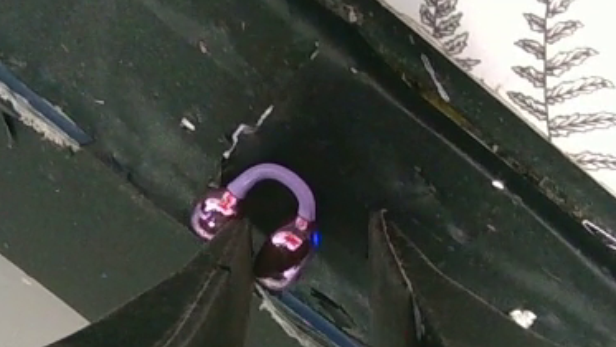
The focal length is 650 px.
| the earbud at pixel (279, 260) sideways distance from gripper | Left 0.7 cm. |
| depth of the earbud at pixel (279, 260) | 14.9 cm. |
